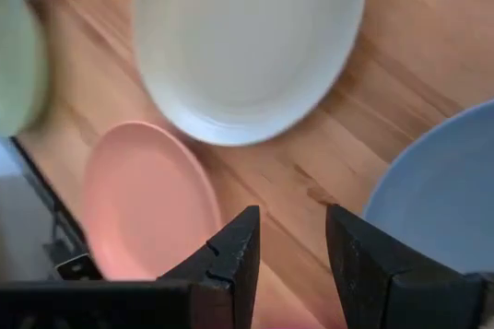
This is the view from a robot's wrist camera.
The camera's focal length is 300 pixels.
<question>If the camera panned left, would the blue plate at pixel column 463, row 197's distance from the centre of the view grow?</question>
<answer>Yes.</answer>
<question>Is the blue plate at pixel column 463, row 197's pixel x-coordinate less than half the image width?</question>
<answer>No.</answer>
